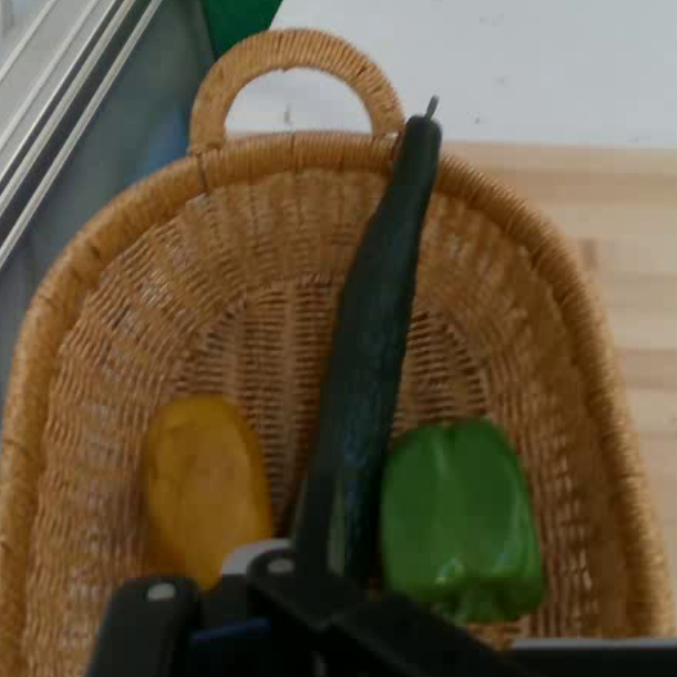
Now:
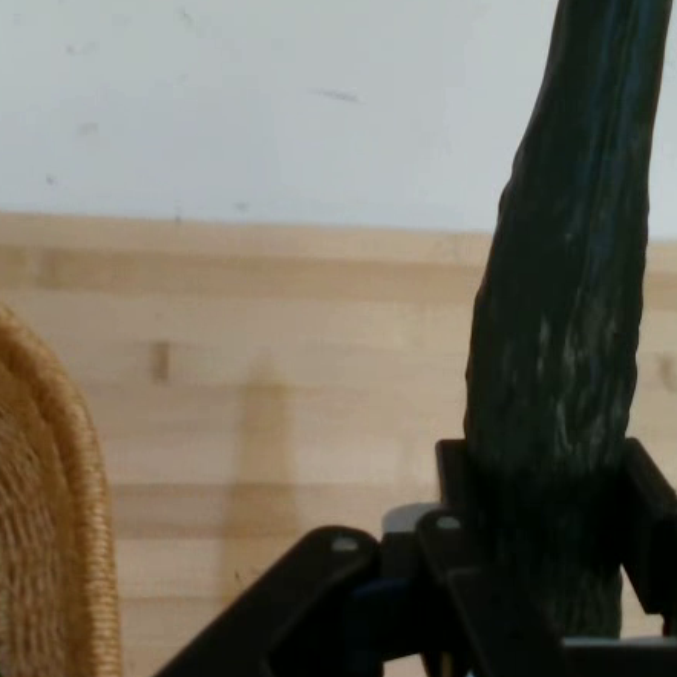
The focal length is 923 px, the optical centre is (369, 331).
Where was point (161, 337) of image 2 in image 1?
[588, 236]
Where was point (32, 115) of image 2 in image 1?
[459, 68]
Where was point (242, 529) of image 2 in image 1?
[671, 385]
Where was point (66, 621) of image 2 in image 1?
[558, 425]
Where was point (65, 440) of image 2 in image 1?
[562, 283]
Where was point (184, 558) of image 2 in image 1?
hidden
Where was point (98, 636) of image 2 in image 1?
[613, 416]
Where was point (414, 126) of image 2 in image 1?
out of view
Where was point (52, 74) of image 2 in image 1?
[471, 36]
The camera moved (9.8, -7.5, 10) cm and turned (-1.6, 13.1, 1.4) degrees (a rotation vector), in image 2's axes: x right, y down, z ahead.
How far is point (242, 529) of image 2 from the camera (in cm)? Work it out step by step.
Same point in image 1: (671, 385)
Lens distortion: small
Without the rotation = (671, 385) rotated by (1.6, -13.1, -1.4) degrees = (451, 353)
Shift in x = 451 - 242 = 209 px
Pixels from centre = 451 - 369 = 82 px
Depth = (focal length × move right - pixels from centre × move ahead) / shift = (923 × 9.8 - 82 × 10) / 209 = (9045.4 - 820) / 209 = 8225.4 / 209 = 39.4 cm
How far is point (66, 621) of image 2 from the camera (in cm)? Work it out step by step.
Same point in image 1: (558, 425)
Lens distortion: small
Without the rotation = (558, 425) rotated by (1.6, -13.1, -1.4) degrees = (346, 395)
Shift in x = 346 - 66 = 280 px
Pixels from centre = 346 - 369 = -23 px
Depth = (focal length × move right - pixels from centre × move ahead) / shift = (923 × 9.8 - (-23) × 10) / 280 = (9045.4 - (-230)) / 280 = 9275.4 / 280 = 33.1 cm
